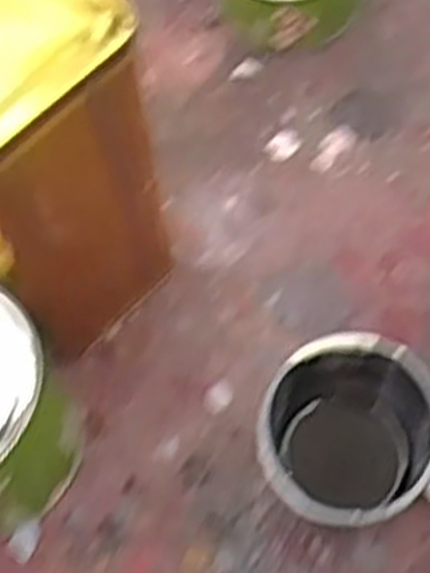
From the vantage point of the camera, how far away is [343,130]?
26.11 inches

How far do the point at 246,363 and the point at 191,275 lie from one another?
0.223 ft

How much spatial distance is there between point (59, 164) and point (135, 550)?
0.228 meters

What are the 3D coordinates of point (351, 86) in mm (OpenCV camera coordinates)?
(94, -138, 684)

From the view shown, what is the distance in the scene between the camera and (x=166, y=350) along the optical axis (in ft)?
2.006

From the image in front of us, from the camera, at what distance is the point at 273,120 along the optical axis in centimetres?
66.9

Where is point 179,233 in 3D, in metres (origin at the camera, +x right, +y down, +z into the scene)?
(-0.023, -0.034, 0.640)

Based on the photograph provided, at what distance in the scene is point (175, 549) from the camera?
0.569 m

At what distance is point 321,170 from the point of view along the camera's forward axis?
2.154 feet

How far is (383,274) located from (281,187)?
0.089m

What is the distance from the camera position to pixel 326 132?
2.188 ft

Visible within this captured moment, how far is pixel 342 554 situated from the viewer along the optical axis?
562 millimetres

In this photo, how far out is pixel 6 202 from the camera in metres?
0.589

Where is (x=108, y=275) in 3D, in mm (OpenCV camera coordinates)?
(-65, -7, 615)

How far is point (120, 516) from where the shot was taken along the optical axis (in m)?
0.580

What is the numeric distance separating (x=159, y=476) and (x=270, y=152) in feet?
0.736

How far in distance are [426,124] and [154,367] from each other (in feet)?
0.797
